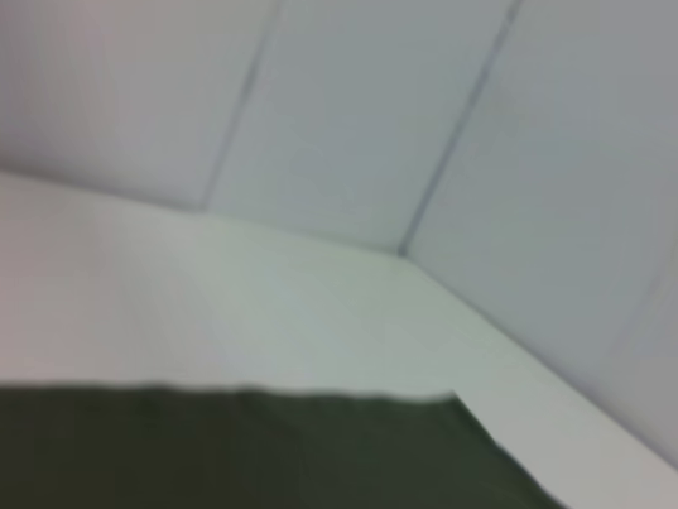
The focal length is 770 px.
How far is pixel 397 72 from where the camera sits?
3.570 ft

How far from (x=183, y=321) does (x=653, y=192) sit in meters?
0.627

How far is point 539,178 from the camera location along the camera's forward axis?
109.8cm

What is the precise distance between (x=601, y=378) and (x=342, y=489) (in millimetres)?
562

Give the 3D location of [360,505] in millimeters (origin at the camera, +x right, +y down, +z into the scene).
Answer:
(15, 174, 531)

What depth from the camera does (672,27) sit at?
993 mm

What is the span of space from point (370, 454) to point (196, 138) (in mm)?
500

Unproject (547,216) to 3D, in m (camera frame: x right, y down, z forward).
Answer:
(0.293, -0.053, 1.081)

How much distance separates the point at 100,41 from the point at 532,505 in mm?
633

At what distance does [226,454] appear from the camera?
523mm

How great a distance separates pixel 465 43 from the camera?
114.0 centimetres

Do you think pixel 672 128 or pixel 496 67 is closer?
pixel 672 128

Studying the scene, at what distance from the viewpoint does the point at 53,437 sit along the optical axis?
0.463 metres

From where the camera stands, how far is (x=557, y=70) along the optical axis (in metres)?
1.104

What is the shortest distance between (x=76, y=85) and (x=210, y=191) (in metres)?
0.217

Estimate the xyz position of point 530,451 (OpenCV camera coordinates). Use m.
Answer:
(0.188, 0.193, 0.754)

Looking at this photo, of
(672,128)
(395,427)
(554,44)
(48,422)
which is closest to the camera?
(48,422)

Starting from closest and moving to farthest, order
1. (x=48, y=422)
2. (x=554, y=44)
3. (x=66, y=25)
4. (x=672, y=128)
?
(x=48, y=422) < (x=66, y=25) < (x=672, y=128) < (x=554, y=44)

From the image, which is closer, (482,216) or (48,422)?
(48,422)

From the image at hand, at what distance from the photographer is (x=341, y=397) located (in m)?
0.675

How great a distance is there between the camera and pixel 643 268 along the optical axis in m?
0.972

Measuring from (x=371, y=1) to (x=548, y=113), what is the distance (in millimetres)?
302

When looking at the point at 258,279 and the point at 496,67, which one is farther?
the point at 496,67
